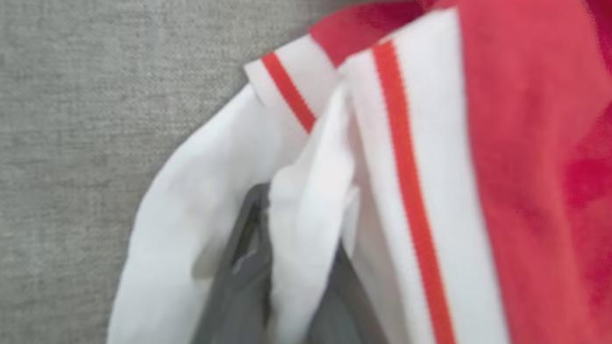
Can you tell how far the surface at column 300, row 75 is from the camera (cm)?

Approximately 9.5 centimeters.

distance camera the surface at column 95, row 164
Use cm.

Depth: 8.9 centimeters.

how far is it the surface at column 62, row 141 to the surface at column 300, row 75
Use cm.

Just about 5.3 centimeters.

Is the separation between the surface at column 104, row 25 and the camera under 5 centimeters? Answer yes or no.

No

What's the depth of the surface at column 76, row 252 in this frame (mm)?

Approximately 86 millimeters.

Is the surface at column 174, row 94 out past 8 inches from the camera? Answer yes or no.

No

